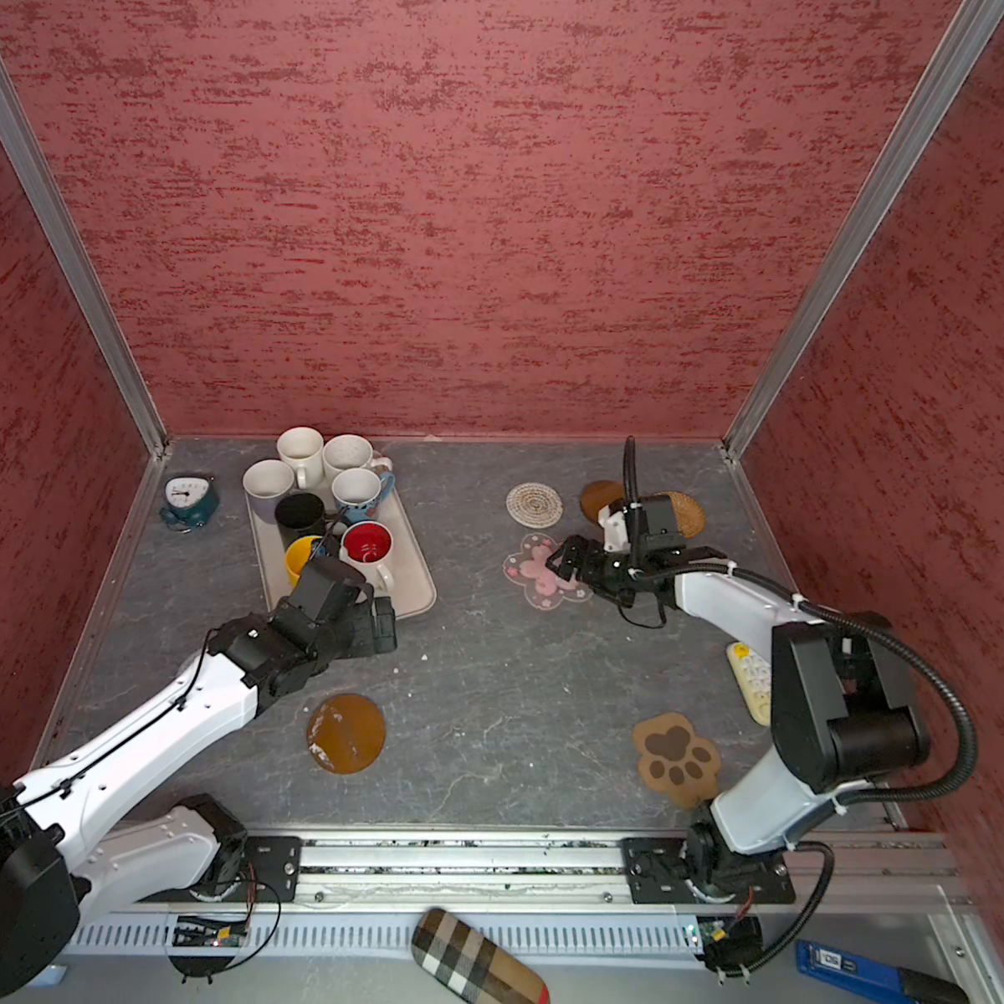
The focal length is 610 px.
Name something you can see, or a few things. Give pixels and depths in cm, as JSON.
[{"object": "white woven round coaster", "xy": [535, 506], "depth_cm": 112.9}, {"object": "white mug", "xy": [266, 480], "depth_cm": 107.8}, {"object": "white mug", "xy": [302, 448], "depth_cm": 112.4}, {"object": "white mug", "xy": [343, 453], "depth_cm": 113.2}]
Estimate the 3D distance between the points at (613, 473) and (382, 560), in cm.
51.0
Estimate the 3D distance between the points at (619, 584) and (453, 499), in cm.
40.2
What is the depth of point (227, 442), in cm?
124.3
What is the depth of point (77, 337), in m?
1.001
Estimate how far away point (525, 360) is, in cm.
111.4
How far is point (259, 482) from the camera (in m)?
1.077
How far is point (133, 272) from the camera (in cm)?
99.1
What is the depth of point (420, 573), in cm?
103.8
